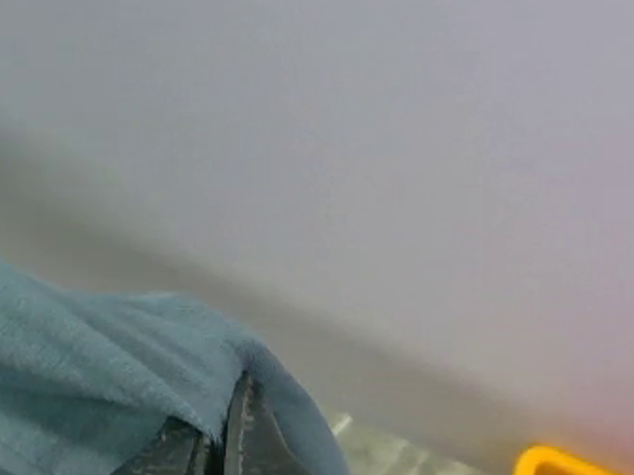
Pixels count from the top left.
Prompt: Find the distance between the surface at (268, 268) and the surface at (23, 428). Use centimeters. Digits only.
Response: 32

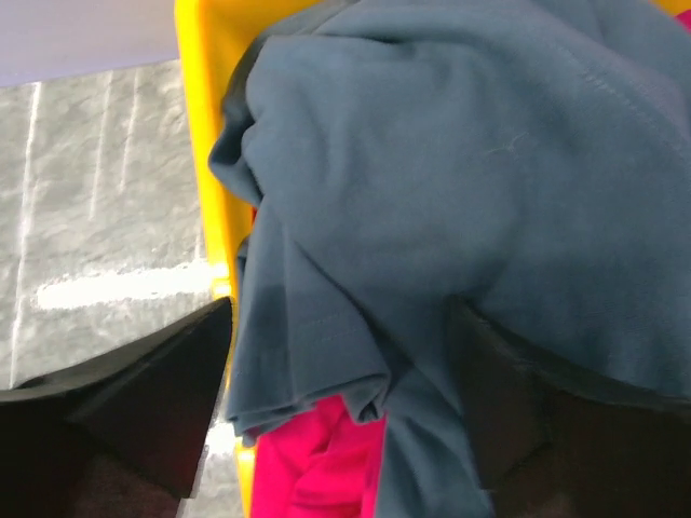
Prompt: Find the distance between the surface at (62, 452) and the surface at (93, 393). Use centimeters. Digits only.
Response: 1

